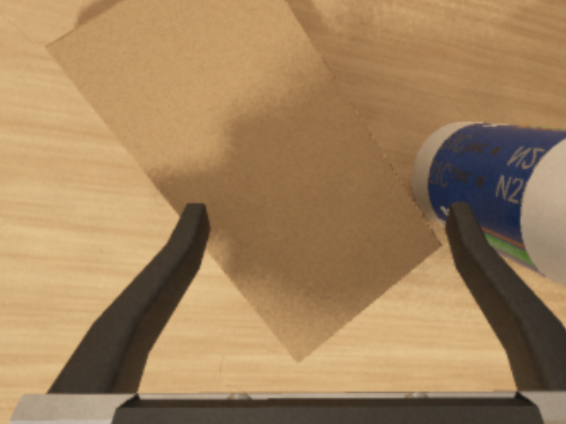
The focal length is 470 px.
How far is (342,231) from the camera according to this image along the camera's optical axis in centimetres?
17.8

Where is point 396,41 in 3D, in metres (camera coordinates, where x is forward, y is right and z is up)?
(0.190, 0.049, 0.073)

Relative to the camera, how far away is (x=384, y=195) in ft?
0.58

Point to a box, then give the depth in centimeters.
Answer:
(251, 140), 16.4 centimeters

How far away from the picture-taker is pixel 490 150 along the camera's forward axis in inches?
6.18

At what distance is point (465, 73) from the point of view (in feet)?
0.65

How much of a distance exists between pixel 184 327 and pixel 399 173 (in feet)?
0.36

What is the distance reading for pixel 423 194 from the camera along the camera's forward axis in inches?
7.77

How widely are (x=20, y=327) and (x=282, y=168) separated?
0.368 ft

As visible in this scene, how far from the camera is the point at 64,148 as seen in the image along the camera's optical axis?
17.8cm

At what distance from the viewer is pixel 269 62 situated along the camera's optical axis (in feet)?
0.52

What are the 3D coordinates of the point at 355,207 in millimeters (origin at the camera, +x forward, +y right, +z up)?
(177, 28, 2)

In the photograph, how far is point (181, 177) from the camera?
0.16 m
